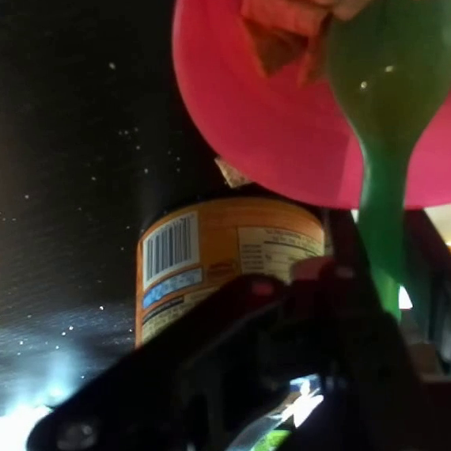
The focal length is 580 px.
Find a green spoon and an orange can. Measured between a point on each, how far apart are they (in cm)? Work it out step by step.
Green spoon: pixel (388, 107), depth ≈ 14.0 cm
Orange can: pixel (229, 237), depth ≈ 21.8 cm
Offset across the image ≈ 5.9 cm
Depth offset = 21.8 - 14.0 = 7.8 cm
Distance = √(offset across the image² + depth offset²) = √(5.9² + 7.8²) = 9.8 cm
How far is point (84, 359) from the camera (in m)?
0.354
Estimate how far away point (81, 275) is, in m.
0.272
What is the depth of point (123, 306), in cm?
30.3
